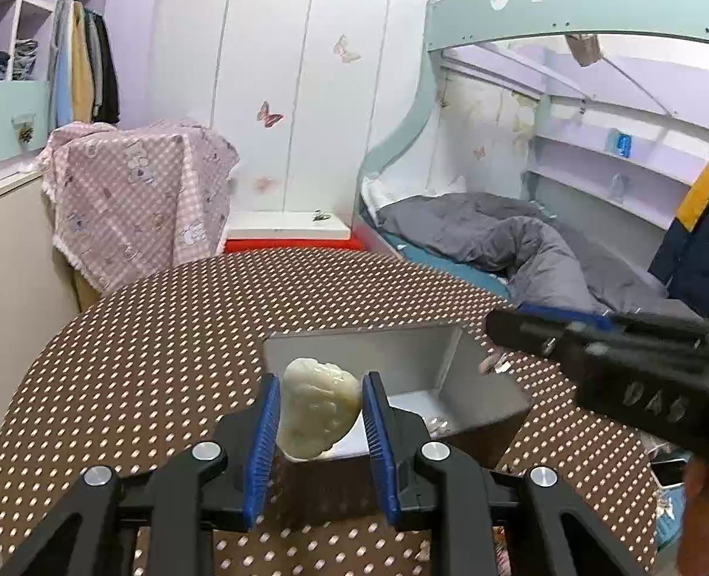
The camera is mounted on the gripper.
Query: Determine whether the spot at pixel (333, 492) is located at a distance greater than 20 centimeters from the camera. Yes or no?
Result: no
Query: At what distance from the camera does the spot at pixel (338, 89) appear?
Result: Close to 159.3 centimeters.
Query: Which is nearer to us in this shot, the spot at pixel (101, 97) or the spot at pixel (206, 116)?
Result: The spot at pixel (101, 97).
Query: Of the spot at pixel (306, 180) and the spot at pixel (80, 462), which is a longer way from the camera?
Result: It would be the spot at pixel (306, 180).
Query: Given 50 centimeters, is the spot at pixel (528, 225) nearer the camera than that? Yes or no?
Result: no
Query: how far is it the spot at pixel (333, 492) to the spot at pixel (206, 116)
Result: Roughly 172.5 centimeters.
